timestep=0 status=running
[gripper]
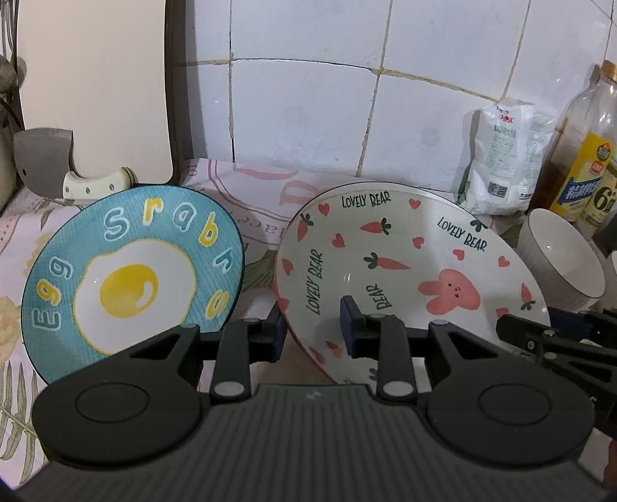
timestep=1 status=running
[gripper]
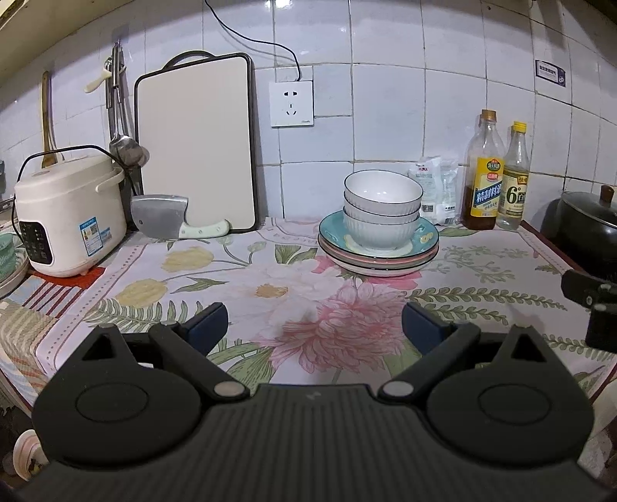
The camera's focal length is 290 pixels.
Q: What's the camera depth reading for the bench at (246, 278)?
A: 0.436 meters
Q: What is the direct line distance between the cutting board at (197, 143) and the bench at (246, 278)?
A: 0.306 meters
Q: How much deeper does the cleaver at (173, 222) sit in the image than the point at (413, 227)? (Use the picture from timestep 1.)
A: 0.164 meters
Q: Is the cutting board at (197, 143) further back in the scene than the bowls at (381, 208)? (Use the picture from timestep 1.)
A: Yes
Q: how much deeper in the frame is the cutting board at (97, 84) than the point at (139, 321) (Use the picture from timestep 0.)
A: 0.030 meters
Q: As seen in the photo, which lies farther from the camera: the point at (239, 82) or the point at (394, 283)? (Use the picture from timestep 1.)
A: The point at (239, 82)
